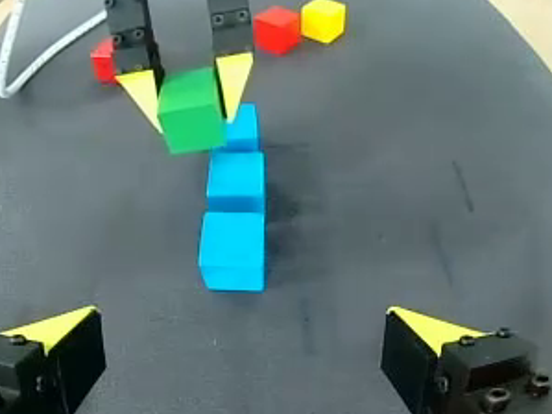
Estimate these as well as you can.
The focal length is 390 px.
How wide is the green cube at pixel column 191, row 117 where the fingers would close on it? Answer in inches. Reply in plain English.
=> The span of the green cube at pixel column 191, row 117 from edge to edge is 1.2 inches.
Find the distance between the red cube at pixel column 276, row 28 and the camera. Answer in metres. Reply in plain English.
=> Seen from the camera, the red cube at pixel column 276, row 28 lies at a depth of 0.317 metres.
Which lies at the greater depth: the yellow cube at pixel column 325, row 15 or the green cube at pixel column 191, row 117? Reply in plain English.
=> Between the yellow cube at pixel column 325, row 15 and the green cube at pixel column 191, row 117, the greater distance from the camera belongs to the yellow cube.
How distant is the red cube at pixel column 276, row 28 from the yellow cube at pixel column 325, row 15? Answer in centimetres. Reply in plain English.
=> The straight-line distance between the yellow cube at pixel column 325, row 15 and the red cube at pixel column 276, row 28 is 5.0 centimetres.
